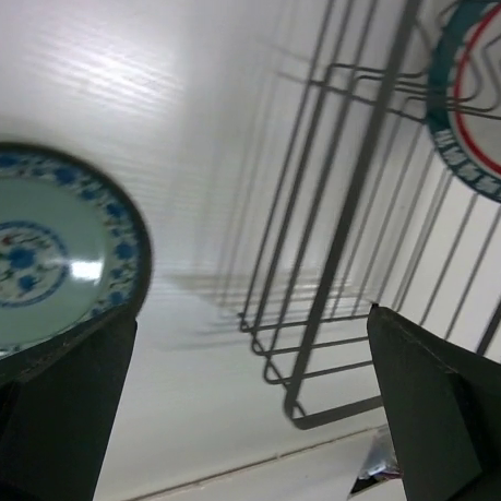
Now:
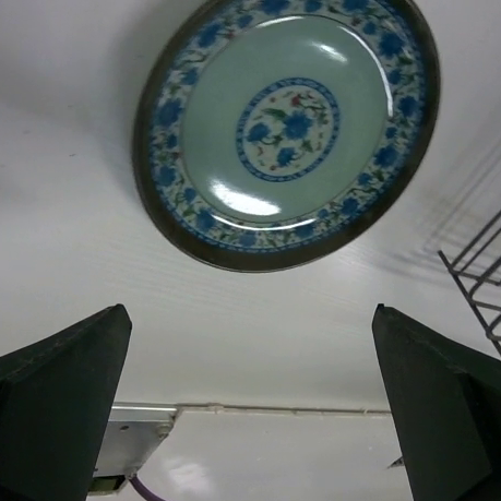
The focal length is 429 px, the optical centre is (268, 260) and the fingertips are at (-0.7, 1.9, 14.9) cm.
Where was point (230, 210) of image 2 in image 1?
out of view
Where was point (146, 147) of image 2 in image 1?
out of view
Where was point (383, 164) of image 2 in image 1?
[126, 257]
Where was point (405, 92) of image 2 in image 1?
[104, 201]
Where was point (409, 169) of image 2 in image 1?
[147, 254]
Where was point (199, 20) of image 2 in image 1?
out of view
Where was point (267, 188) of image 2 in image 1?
[25, 312]
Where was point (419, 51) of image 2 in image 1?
[88, 173]
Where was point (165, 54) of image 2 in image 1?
out of view
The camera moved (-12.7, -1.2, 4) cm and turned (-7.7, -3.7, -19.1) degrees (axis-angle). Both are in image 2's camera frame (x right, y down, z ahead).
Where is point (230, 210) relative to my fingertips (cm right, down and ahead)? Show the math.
In image 1: out of view, so can't triangulate
Estimated depth ≈ 22.6 cm
Right of the camera = (x - centre x) * depth / focal length = (230 - 268) * 22.6 / 429 = -2.0 cm
Down from the camera = (y - centre y) * depth / focal length = (210 - 260) * 22.6 / 429 = -2.6 cm
From the fingertips = (right, down, depth) - fingertips = (-2.0, -2.6, 22.6) - (-0.7, 1.9, 14.9) = (-1.3, -4.5, 7.7) cm
Between the fingers? no
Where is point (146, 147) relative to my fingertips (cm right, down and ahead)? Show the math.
In image 1: out of view, so can't triangulate
Estimated depth ≈ 17.7 cm
Right of the camera = (x - centre x) * depth / focal length = (146 - 268) * 17.7 / 429 = -5.0 cm
Down from the camera = (y - centre y) * depth / focal length = (147 - 260) * 17.7 / 429 = -4.7 cm
From the fingertips = (right, down, depth) - fingertips = (-5.0, -4.7, 17.7) - (-0.7, 1.9, 14.9) = (-4.3, -6.6, 2.8) cm
Between the fingers? no
